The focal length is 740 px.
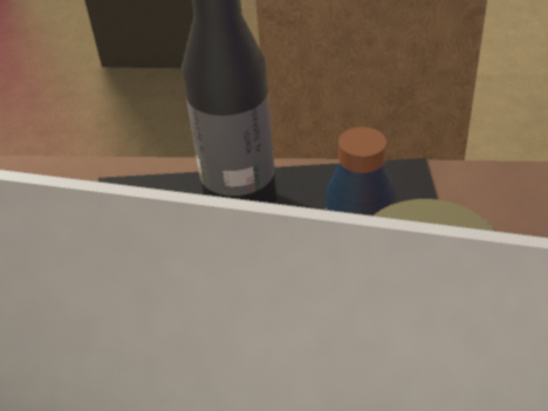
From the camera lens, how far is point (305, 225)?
0.293m

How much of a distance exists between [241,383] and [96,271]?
0.312 ft

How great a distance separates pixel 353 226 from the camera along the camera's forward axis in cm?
28.7

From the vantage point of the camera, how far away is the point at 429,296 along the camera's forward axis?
0.992 feet

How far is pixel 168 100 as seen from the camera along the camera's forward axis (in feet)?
7.555

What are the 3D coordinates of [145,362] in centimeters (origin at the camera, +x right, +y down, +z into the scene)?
(-6.6, 8.1, 38.8)

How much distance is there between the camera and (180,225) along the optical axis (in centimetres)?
31.1

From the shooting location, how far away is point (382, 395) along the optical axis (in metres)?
0.357

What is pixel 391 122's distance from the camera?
70.07 inches

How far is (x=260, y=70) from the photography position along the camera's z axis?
0.523m

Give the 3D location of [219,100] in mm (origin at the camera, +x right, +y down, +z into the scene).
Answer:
(-37, -73, 520)

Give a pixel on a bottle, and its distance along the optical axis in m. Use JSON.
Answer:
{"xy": [226, 81], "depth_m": 0.511}
